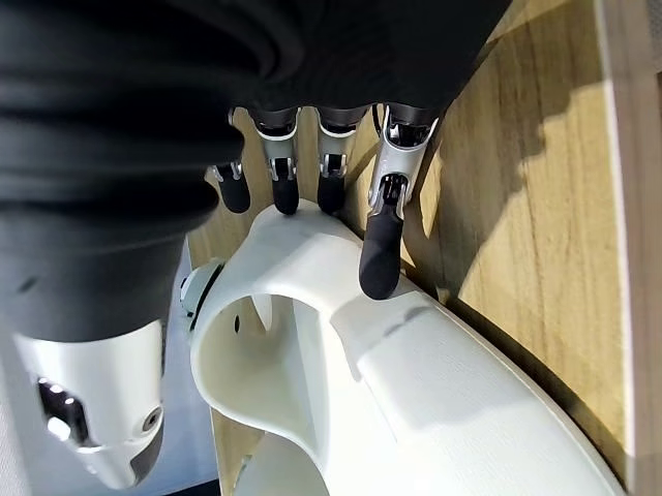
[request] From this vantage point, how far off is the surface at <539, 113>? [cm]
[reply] approximately 9.0 centimeters
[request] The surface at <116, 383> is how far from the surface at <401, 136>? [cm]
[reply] approximately 10.3 centimeters
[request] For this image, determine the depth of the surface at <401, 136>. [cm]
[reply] approximately 10.4 centimeters
